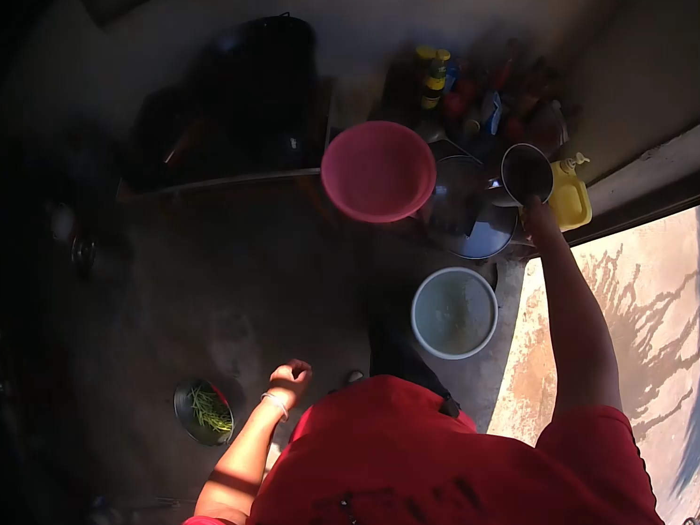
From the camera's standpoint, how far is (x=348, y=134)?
2.178ft

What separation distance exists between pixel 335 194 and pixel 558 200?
1.820 feet

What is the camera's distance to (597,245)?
144.3 cm

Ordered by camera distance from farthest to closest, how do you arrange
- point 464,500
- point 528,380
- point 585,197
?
point 528,380 → point 585,197 → point 464,500

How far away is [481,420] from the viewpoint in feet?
3.975

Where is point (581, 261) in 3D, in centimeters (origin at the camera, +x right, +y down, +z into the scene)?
(152.2, -2.3, 145.9)

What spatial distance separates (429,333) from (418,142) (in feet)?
2.213

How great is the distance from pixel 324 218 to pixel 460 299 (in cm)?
89.0

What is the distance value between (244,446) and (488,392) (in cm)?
130.9

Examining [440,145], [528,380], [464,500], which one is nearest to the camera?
[464,500]

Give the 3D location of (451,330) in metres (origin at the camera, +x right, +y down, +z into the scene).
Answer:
(0.377, 0.256, 1.015)

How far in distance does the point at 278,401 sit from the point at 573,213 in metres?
0.762

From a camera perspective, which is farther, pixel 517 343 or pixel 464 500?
pixel 517 343

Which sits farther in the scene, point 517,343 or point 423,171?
point 517,343

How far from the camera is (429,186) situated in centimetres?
68.4

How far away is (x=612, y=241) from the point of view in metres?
1.452

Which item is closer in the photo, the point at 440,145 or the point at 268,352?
the point at 440,145

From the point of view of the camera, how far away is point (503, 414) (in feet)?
4.007

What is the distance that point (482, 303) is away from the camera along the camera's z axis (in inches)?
39.63

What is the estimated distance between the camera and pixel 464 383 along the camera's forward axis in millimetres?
1262

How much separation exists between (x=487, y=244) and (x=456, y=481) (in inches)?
28.66

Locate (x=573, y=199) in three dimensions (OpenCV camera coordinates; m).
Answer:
(0.534, -0.164, 0.532)

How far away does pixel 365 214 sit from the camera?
67.7 centimetres
